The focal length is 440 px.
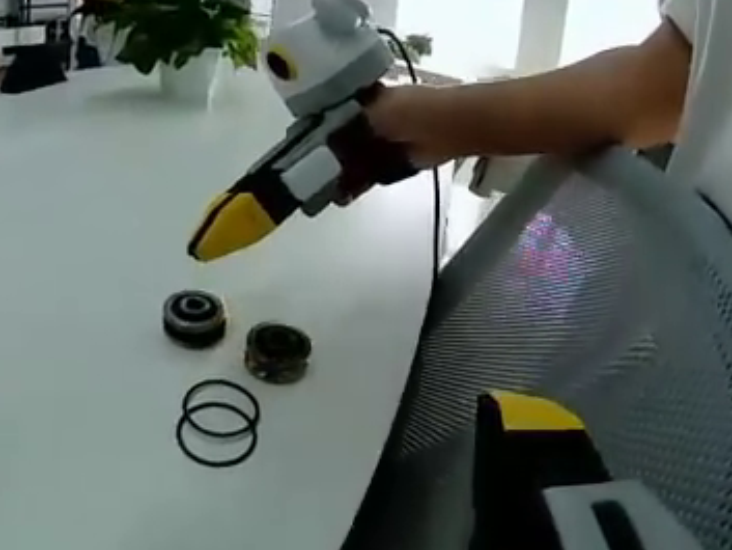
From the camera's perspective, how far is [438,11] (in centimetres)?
503.0

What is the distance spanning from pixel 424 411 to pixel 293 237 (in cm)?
22.2

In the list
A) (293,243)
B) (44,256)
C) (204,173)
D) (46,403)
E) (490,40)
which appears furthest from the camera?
(490,40)

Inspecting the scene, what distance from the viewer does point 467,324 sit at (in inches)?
13.71

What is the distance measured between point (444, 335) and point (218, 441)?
208mm

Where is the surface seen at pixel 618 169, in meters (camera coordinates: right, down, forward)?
(0.195, -0.066, 0.284)

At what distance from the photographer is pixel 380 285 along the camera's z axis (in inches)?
15.49

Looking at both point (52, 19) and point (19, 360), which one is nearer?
point (19, 360)

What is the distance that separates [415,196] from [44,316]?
1.594ft

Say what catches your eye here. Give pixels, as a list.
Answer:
- rings [218, 405]

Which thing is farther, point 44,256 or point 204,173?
point 204,173

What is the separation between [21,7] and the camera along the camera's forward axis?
5.940 ft

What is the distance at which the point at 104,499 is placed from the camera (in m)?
0.166

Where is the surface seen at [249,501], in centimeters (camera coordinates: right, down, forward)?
(-4.9, 11.5, 19.4)

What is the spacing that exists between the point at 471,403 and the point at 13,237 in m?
0.401

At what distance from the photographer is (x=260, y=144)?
676 millimetres

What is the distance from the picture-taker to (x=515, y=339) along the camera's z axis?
0.285 meters

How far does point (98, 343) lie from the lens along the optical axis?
0.806 ft
